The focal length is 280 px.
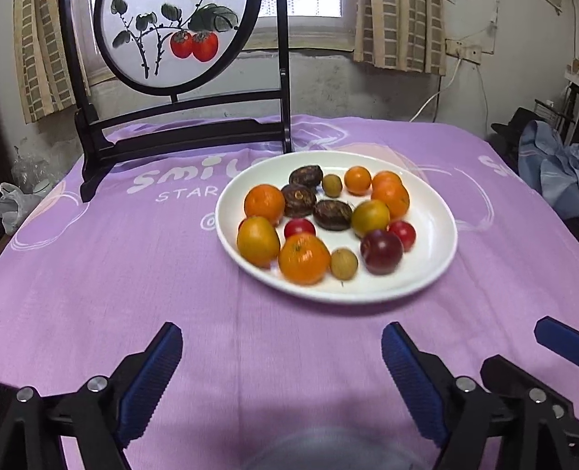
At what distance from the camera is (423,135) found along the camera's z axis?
48.9 cm

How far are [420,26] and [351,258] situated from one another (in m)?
0.902

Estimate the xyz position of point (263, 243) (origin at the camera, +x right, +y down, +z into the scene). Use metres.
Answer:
(-0.021, 0.007, 0.234)

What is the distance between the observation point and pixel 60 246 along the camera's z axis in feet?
0.948

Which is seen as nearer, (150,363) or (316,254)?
(150,363)

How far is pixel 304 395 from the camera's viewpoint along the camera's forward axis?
0.175 meters

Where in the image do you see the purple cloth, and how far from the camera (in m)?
[110, 280], 0.251 m

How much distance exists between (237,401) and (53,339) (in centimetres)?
19.6

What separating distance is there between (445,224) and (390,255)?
9.6 cm

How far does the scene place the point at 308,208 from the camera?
1.021ft

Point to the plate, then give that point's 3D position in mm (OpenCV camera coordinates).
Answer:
(438, 267), at (130, 26, 222)

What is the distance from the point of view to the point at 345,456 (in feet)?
0.458

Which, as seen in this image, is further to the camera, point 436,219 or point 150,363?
point 436,219

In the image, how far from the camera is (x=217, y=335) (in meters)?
0.211

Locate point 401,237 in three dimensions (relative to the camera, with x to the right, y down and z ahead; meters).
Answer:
(0.108, 0.002, 0.260)

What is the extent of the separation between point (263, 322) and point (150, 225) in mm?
196

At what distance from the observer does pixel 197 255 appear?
27.9cm

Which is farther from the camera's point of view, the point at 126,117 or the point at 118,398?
the point at 126,117

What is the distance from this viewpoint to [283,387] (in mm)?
180

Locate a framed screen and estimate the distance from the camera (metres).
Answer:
[180,22], 0.292 metres

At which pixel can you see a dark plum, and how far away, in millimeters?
(382, 251), 235 millimeters
